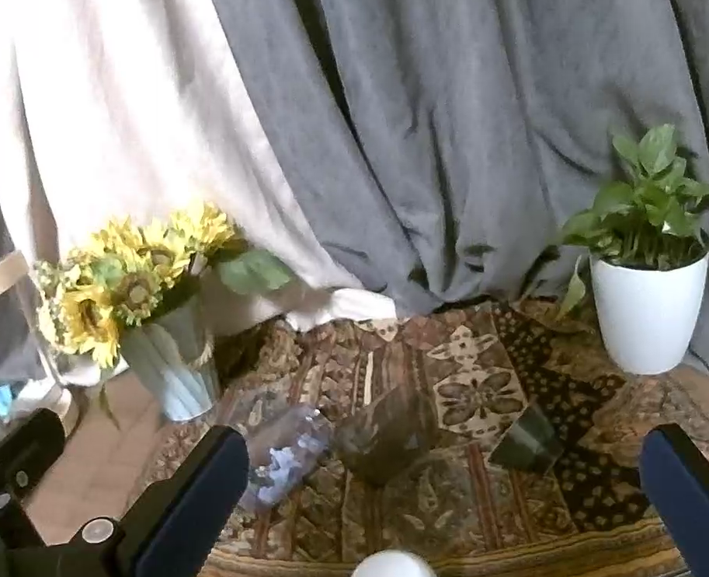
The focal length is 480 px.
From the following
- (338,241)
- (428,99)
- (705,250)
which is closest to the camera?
(705,250)

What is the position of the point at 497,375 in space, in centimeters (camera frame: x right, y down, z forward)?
(17.4, 10.8, 56.5)

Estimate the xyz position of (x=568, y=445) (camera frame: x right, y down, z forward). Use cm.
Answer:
(21.0, 16.0, 42.8)

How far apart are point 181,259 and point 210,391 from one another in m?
0.203

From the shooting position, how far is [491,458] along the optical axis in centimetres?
40.5

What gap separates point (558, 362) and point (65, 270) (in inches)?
24.69

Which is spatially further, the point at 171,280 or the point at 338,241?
the point at 338,241

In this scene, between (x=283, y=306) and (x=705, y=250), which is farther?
(x=283, y=306)

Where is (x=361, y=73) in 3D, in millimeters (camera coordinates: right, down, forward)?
(1, -243, 508)

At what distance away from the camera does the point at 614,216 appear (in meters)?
0.425

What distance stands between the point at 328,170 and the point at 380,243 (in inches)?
4.58

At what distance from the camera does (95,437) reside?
0.641 metres

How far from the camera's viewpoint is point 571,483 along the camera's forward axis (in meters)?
0.384

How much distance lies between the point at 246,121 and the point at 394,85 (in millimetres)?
233

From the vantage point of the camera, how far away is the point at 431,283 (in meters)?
0.646

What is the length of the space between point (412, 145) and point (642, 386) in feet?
1.297

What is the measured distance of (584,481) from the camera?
0.382 metres

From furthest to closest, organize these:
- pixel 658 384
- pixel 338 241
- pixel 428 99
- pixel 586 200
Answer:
pixel 338 241, pixel 586 200, pixel 428 99, pixel 658 384

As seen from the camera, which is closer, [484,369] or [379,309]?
[484,369]

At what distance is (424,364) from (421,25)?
431 millimetres

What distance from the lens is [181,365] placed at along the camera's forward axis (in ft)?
1.936

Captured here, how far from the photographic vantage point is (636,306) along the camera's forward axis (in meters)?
0.436

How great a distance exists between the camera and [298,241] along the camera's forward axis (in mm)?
673
